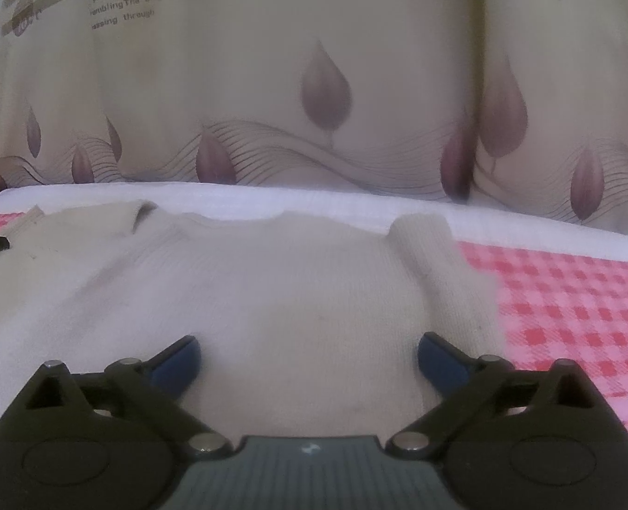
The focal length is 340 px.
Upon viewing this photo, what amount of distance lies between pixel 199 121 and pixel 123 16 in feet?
0.53

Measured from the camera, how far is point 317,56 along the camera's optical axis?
0.994ft

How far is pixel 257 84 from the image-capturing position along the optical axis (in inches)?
12.98

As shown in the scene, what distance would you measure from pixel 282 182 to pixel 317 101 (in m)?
0.10

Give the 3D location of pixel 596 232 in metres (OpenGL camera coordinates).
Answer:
(0.316, 0.024, -0.290)

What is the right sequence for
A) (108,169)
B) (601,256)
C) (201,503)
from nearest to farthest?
1. (201,503)
2. (601,256)
3. (108,169)

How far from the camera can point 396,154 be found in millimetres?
337

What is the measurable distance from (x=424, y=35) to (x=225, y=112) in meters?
0.23

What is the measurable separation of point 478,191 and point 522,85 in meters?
0.12

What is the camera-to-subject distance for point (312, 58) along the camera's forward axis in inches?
12.00

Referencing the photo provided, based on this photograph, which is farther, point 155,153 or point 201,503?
point 155,153

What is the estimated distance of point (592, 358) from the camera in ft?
0.49

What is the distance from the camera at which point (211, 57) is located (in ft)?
1.05

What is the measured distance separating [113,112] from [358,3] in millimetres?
304

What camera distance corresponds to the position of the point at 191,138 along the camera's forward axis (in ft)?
1.23

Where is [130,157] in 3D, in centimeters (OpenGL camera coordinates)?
(-23.1, 12.3, -38.0)

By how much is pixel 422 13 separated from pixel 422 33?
2.1 centimetres

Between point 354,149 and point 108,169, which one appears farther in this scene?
point 108,169

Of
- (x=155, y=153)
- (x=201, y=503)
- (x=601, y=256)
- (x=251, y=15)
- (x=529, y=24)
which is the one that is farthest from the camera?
(x=155, y=153)

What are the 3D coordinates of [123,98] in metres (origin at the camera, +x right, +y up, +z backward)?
(-0.226, 0.186, -0.336)

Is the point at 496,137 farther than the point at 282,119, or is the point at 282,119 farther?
the point at 282,119

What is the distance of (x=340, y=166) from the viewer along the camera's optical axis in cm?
36.0

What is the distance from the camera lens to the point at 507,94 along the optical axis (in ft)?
0.79
